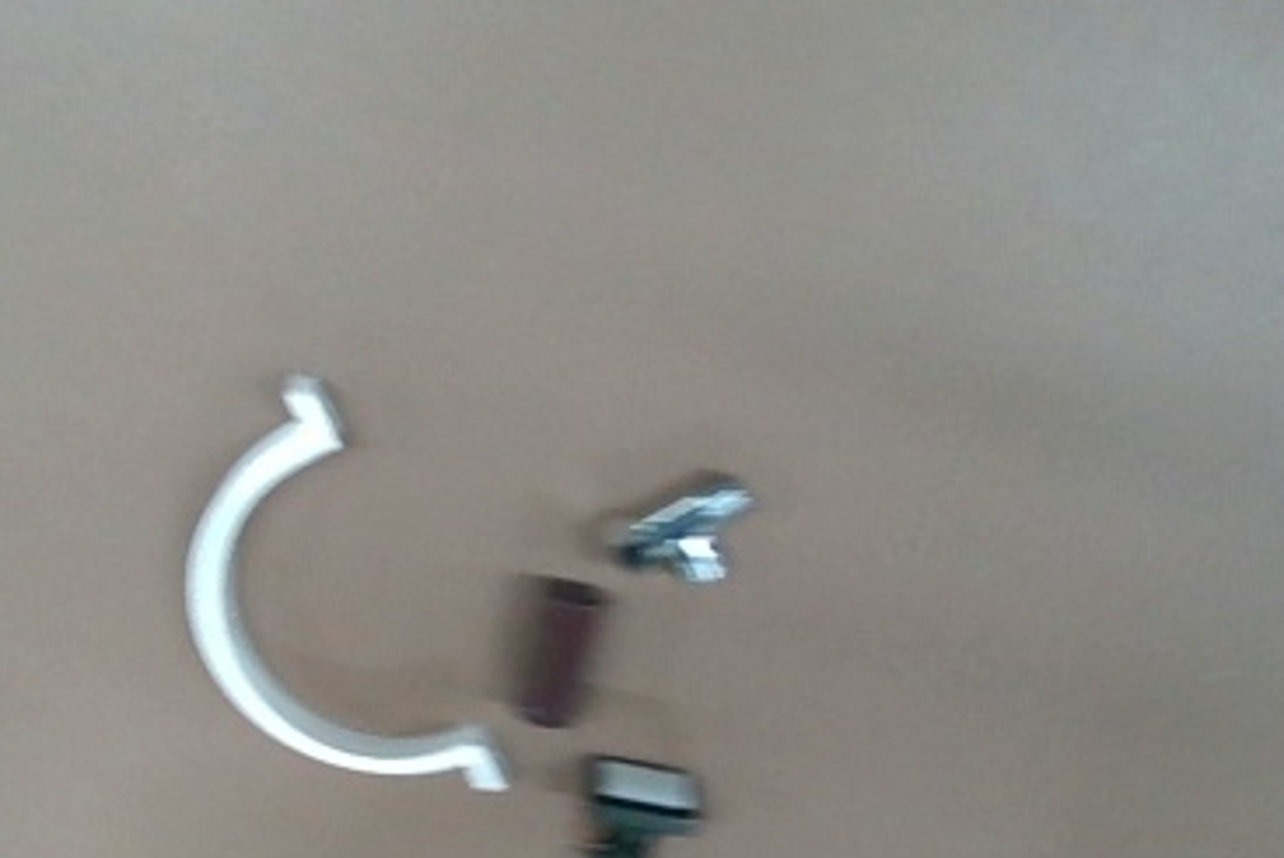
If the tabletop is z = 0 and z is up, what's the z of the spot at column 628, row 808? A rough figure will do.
1 inch
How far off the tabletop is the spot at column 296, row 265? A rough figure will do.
0 inches
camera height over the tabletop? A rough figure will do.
22 inches
